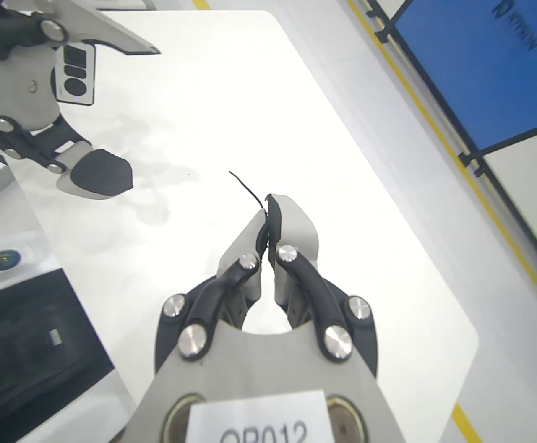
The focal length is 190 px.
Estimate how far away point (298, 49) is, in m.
1.431
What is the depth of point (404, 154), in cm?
149.9
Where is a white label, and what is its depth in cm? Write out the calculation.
Pixel: (297, 417)
Edge pixels: (189, 416), (328, 416)
Apparent span = 328 − 189 = 139 px
True span ≈ 3.4 cm
Distance from the camera = focal length × true span / apparent span = 190 × 3.4 / 139 = 4.6 cm
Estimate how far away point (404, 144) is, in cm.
152.3
